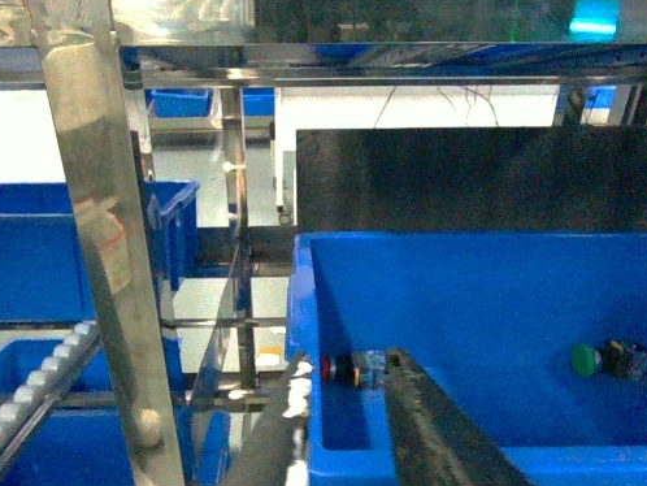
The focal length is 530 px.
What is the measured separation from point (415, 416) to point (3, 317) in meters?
0.854

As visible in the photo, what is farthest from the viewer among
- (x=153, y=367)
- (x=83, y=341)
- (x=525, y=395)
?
(x=83, y=341)

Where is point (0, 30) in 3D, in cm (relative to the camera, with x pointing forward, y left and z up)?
(22.7, 14.2, 9.4)

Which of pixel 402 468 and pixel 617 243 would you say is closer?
pixel 402 468

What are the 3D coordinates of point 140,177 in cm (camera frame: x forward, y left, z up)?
(27.1, 9.4, 3.4)

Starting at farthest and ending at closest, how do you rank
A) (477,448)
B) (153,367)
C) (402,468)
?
(153,367) → (402,468) → (477,448)

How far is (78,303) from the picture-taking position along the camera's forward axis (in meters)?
0.770

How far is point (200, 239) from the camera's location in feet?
3.506

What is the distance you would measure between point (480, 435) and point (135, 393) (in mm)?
300

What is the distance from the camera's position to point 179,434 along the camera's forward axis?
0.357 m

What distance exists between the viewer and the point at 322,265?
0.574 m

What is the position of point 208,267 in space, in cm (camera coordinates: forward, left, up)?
(104.7, 22.9, -4.8)

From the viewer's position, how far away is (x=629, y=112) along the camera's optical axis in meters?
0.985

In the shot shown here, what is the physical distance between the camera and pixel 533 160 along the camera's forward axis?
0.573 m

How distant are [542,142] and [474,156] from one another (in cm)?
7.2

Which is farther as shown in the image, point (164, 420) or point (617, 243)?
point (617, 243)

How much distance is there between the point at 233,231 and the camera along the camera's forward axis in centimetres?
105.8

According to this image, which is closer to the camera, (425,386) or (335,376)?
(425,386)

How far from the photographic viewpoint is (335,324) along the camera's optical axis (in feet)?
1.964

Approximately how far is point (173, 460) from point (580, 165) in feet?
1.628

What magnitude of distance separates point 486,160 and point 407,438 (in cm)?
52.2

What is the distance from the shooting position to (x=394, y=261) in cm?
57.9

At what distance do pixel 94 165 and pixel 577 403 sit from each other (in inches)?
20.99
